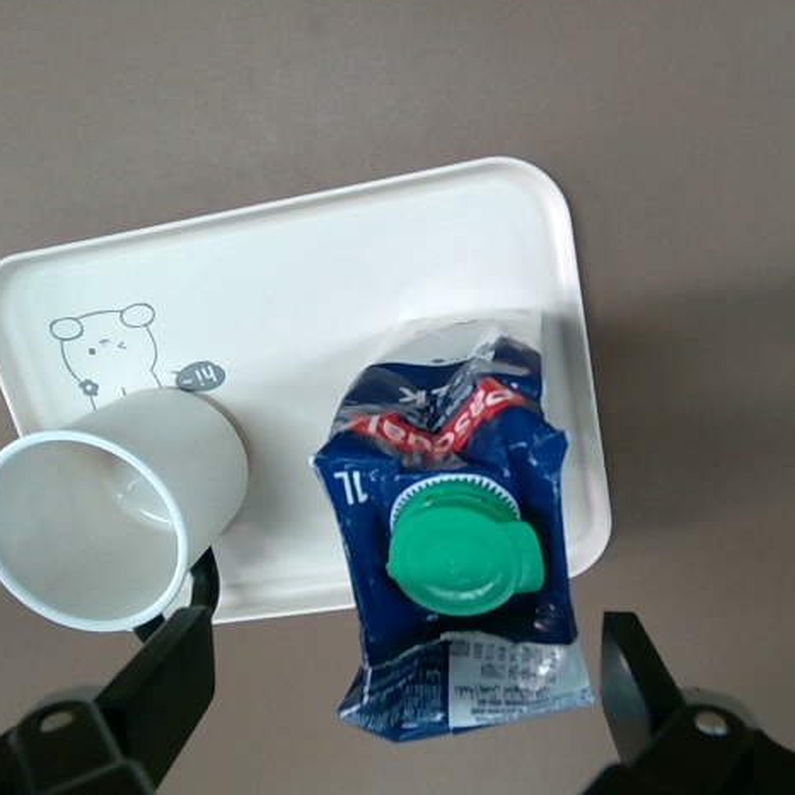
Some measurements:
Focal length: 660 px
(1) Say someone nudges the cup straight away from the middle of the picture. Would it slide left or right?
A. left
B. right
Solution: A
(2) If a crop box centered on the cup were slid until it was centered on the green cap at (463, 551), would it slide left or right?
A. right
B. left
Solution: A
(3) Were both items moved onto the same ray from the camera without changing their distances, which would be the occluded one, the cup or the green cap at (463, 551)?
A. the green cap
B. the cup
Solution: B
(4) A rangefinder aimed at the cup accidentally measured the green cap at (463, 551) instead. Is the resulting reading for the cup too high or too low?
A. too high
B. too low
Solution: B
